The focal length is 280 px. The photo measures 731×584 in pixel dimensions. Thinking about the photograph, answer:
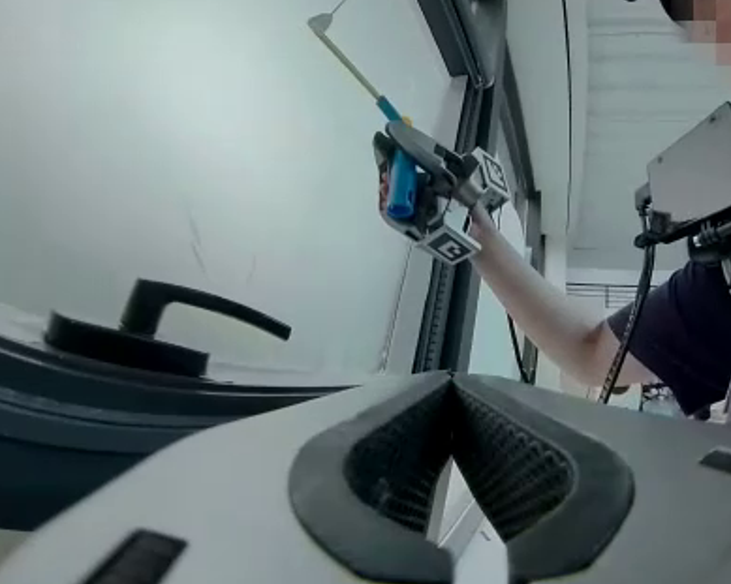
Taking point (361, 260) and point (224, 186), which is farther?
point (361, 260)

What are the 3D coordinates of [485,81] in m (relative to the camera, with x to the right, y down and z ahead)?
(0.282, -0.538, 0.553)

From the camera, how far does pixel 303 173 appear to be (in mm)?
330

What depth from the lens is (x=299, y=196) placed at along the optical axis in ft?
1.088

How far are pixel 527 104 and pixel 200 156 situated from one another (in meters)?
1.731

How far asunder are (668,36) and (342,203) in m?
1.969

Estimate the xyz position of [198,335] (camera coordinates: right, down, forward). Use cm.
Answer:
(-14.9, 4.1, 25.5)

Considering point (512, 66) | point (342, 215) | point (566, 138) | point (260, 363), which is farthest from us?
point (566, 138)

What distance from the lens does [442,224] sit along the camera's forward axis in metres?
0.317

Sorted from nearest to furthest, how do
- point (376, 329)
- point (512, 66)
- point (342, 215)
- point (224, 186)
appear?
point (224, 186) < point (342, 215) < point (376, 329) < point (512, 66)

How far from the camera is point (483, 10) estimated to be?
69.7 centimetres

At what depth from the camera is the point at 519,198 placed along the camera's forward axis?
6.353 feet

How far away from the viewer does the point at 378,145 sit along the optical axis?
1.107 feet

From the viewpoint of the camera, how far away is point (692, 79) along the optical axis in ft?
2.131

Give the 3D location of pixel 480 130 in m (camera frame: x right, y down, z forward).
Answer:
(0.257, -0.381, 0.559)

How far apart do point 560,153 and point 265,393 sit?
2177 mm

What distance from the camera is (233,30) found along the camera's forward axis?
21.6 cm

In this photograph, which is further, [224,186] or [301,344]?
[301,344]

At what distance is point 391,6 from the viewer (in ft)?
1.251

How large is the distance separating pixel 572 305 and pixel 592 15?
5.527ft

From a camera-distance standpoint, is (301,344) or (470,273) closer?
(301,344)

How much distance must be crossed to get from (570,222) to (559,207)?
460 mm

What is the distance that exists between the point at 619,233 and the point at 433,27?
3.586 metres
